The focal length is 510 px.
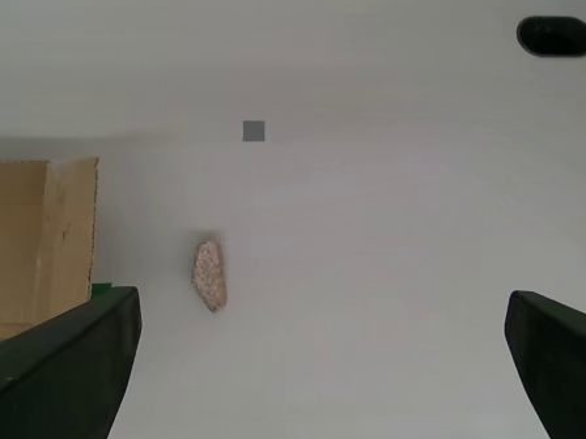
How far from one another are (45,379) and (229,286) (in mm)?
454

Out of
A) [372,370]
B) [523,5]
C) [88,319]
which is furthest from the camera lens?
[523,5]

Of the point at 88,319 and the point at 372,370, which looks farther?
the point at 372,370

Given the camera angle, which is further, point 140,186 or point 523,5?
point 523,5

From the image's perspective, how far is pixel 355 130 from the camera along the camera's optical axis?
58.1 cm

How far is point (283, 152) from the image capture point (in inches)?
22.32

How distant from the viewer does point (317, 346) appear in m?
0.511

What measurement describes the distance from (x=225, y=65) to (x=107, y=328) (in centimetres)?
54.4

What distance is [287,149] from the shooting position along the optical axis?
568 millimetres

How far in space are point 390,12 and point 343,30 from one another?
0.068 meters

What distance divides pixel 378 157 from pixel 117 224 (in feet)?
0.970

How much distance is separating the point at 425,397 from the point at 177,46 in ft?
1.566

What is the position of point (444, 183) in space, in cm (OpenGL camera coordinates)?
(17.0, 4.0, -57.1)

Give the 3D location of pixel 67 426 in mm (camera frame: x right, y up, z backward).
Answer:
(-35, -32, -76)

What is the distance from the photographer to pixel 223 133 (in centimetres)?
56.8

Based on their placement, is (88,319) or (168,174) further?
(168,174)

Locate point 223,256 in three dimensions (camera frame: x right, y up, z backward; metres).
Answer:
(-0.073, -0.039, -0.530)

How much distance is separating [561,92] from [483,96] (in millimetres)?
100

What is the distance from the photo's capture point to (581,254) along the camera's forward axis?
559mm

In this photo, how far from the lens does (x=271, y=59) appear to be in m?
0.599

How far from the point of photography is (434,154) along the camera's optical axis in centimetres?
58.0

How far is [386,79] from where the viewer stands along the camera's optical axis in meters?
0.603

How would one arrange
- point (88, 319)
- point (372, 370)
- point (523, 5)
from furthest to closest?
1. point (523, 5)
2. point (372, 370)
3. point (88, 319)
